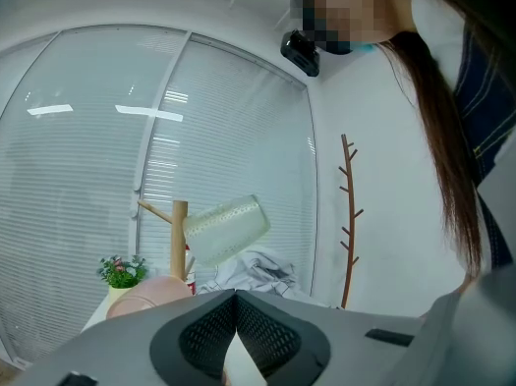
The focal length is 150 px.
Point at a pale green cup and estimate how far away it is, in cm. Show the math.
Pixel: (225, 227)
Endpoints: (189, 245), (267, 218)
Size in the image = sqrt((267 - 189)^2 + (245 - 218)^2) = 83 px
Physical size ≈ 9.7 cm
Distance from the camera = focal length * physical size / size in the image = 150 * 9.7 / 83 = 17.5 cm
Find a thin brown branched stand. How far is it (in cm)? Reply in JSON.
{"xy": [352, 217], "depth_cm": 81.3}
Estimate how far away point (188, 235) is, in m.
0.168
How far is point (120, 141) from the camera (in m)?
0.497
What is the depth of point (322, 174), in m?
1.008
